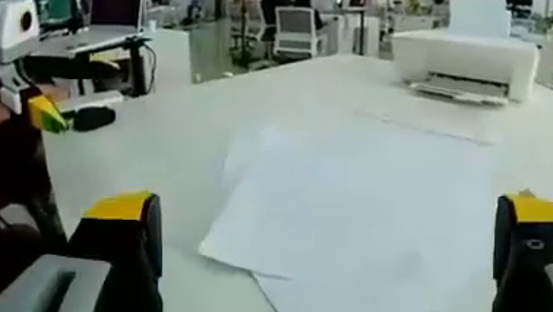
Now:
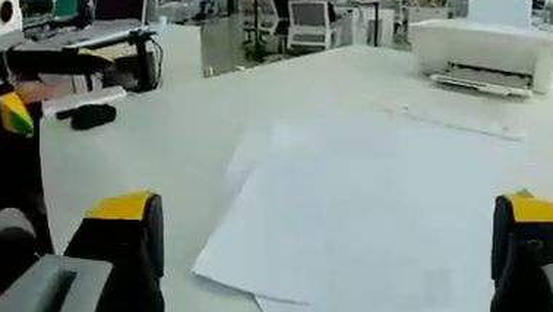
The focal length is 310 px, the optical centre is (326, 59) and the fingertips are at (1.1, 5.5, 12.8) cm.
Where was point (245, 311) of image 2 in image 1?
[244, 286]
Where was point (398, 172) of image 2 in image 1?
[378, 172]
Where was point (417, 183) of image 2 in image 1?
[395, 182]
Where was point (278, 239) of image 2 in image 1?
[271, 227]
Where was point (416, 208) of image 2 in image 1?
[394, 204]
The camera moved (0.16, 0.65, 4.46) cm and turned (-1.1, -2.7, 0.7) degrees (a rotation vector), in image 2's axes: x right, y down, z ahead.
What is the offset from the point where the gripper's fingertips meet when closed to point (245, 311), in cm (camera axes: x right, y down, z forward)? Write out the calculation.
Match in image 1: (244, 286)
Lens distortion: too large to triangulate
Depth ≈ 16.7 cm
Right of the camera ≈ -6.1 cm
Down from the camera ≈ 18.7 cm
From the fingertips = (right, down, depth) − fingertips = (-6.1, 18.7, 16.7) − (1.1, 5.5, 12.8) = (-7.2, 13.2, 3.9) cm
Between the fingers? no
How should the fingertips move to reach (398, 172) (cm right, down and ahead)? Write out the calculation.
Match in image 1: (378, 172)
Lens distortion: small
With the camera's turn undone = (378, 172) rotated by (1.1, 2.7, -0.7) degrees = (394, 166)
Parallax in y = 166 − 172 = -6 px, too small to triangulate
Depth ≈ 36.9 cm
Right of the camera ≈ 9.2 cm
Down from the camera ≈ 14.3 cm
From the fingertips = (right, down, depth) − fingertips = (9.2, 14.3, 36.9) − (1.1, 5.5, 12.8) = (8.1, 8.8, 24.1) cm
Between the fingers? no
